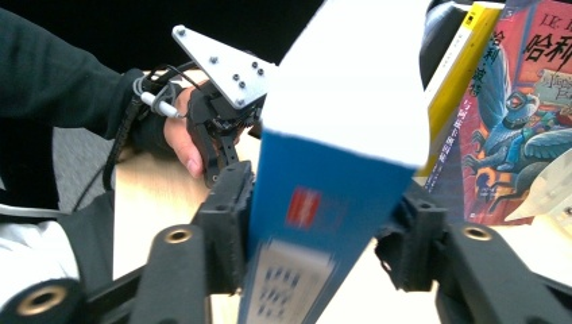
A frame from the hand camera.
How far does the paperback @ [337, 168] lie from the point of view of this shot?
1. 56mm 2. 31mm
1. 56mm

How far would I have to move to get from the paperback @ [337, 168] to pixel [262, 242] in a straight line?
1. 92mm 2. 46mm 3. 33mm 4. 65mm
3. 33mm

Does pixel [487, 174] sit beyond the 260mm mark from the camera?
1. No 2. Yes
2. Yes

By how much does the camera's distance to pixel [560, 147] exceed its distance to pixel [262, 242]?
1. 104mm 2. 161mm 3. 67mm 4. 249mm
4. 249mm

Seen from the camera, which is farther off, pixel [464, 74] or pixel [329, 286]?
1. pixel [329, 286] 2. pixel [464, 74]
2. pixel [464, 74]

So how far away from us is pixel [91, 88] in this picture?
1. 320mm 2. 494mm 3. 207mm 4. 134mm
1. 320mm

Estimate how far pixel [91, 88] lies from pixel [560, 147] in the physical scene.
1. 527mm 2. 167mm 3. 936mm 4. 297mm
1. 527mm

